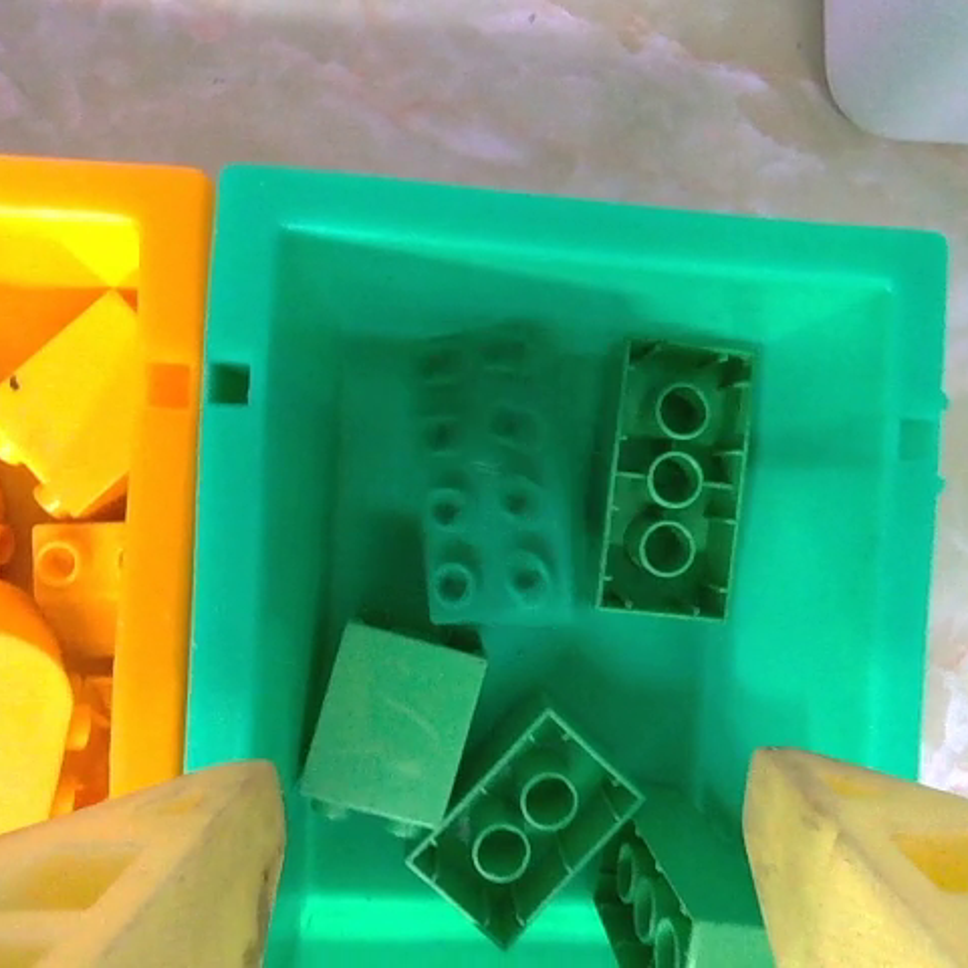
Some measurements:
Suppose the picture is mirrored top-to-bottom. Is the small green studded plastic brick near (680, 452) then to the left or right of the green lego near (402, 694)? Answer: right
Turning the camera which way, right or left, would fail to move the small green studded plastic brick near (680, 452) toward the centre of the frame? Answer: left
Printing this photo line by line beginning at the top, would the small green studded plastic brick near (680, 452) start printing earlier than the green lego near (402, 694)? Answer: yes
